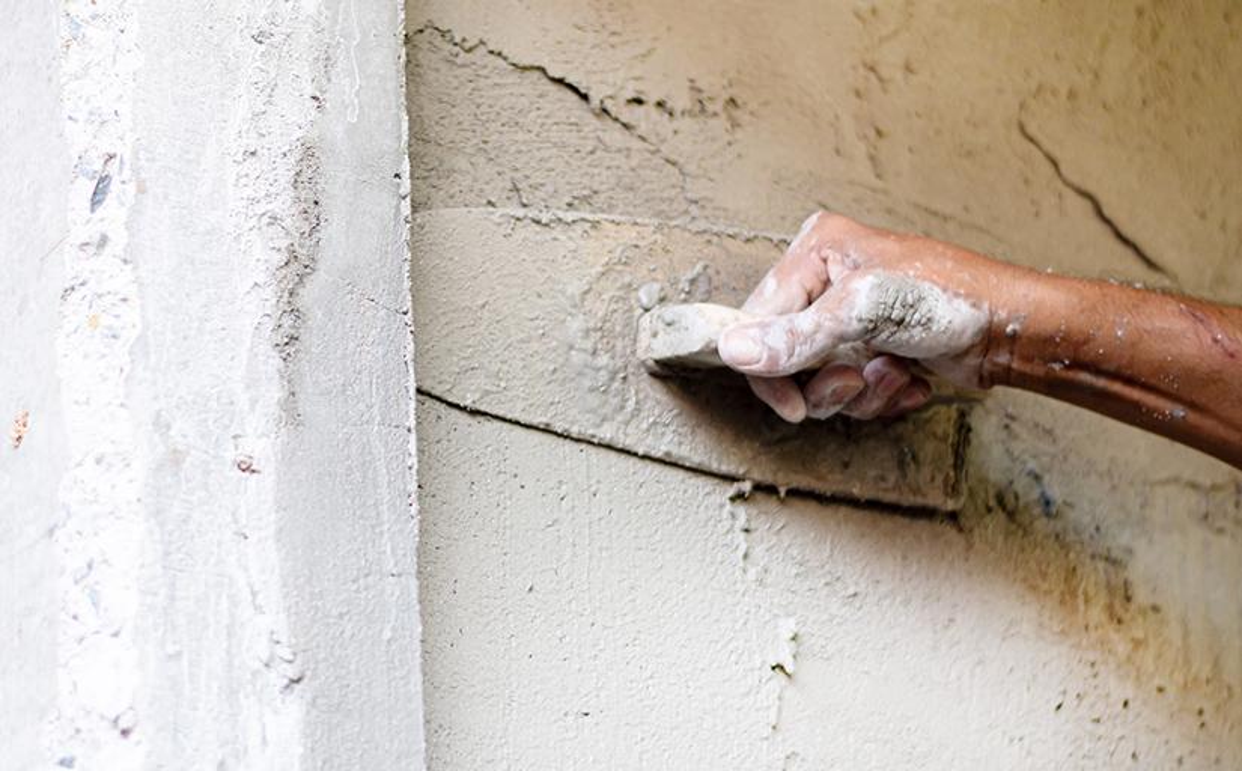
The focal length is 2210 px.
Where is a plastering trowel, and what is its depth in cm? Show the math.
Location: (592, 377)
Edges: (416, 259), (958, 485)
Size in the image = √((958 - 416)² + (485 - 259)²) = 587 px
Actual size ≈ 26.0 cm
Distance = focal length × actual size / size in the image = 2210 × 26.0 / 587 = 97.9 cm
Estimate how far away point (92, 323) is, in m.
0.828
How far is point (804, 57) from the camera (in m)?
1.070
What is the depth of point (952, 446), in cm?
107.7
